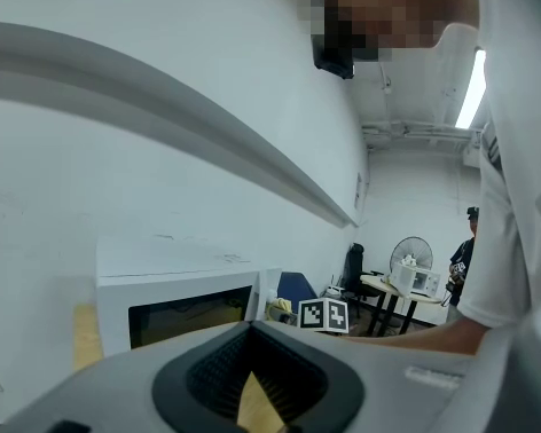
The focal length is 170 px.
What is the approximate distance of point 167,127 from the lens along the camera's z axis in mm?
556

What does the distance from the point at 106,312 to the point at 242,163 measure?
0.849 meters

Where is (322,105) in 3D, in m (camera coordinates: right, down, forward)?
(0.433, -0.894, 1.297)

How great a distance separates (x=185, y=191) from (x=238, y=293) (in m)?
0.488

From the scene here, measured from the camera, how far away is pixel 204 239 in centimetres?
74.0

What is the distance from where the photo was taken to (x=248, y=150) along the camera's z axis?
0.888 meters

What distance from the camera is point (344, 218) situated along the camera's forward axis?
8.428 feet

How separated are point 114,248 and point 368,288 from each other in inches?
124.65

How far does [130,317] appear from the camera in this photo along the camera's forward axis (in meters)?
0.169

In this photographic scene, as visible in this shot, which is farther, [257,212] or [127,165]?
[257,212]

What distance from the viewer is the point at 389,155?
3196mm

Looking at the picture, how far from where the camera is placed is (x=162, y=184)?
56.6cm

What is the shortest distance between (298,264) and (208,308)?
4.498ft

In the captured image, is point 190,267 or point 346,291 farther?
point 346,291

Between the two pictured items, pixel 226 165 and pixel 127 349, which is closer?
pixel 127 349

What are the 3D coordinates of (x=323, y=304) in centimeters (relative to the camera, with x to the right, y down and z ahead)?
(10.7, 16.7, 30.6)

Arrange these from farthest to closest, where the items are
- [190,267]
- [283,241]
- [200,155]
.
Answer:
[283,241] > [200,155] > [190,267]

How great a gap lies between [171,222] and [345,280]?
3043 millimetres

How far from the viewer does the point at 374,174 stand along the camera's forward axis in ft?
10.916

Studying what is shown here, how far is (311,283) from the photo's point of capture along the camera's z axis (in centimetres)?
195.2

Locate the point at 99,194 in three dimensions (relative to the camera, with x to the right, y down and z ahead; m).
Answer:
(-0.527, -0.089, 0.390)

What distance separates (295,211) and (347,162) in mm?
1128

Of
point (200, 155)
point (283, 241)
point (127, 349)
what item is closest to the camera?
point (127, 349)
